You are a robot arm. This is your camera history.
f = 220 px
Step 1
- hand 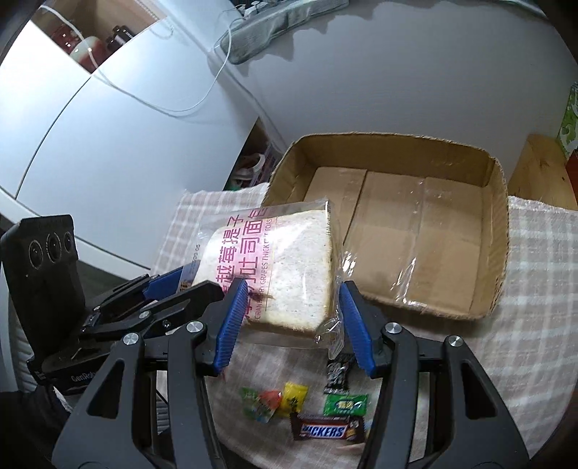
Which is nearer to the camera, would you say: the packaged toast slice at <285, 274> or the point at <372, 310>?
The point at <372, 310>
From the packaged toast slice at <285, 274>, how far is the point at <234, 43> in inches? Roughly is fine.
About 26 in
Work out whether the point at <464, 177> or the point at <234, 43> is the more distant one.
The point at <234, 43>
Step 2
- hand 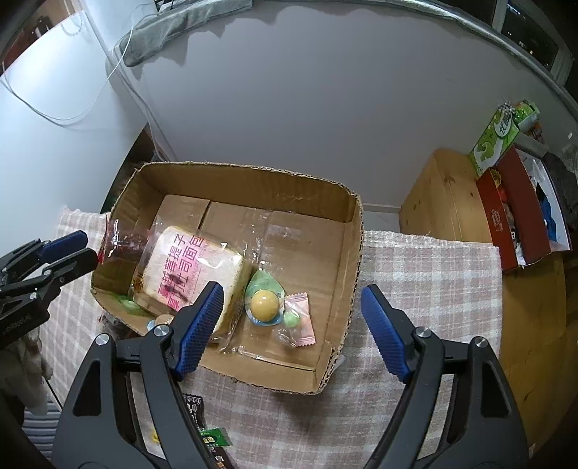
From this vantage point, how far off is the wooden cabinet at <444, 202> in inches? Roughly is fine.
About 21 in
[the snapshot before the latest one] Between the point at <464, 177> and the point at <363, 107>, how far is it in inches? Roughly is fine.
About 19 in
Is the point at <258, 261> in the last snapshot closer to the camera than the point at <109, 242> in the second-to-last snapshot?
Yes
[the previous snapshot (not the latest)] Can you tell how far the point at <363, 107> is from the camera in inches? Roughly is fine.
About 23 in
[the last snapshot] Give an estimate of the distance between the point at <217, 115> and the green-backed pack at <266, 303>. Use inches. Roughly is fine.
About 23 in
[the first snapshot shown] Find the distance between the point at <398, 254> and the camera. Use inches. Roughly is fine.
About 9 in
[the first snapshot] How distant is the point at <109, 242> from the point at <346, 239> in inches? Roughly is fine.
About 19 in
